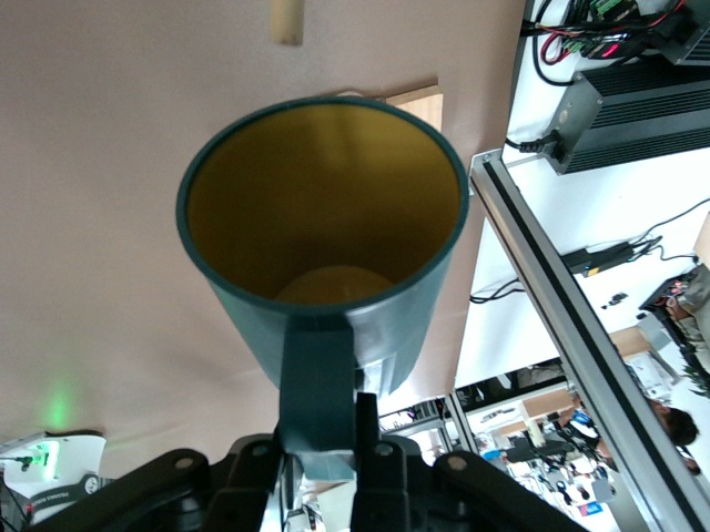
How much distance separates the camera from the surface at [142, 437], in inches? Roughly is fine.

45

how far apart the surface at [553, 154] and the surface at [189, 408]
Use inches. Roughly is fine.

38

The surface at [189, 408] and the surface at [107, 249]: which is further from the camera?

surface at [189, 408]

Is the gap between the camera and the surface at [328, 192] smaller than 3 inches?

no

Estimate depth: the surface at [291, 65]. Use inches. Roughly is fine.

15

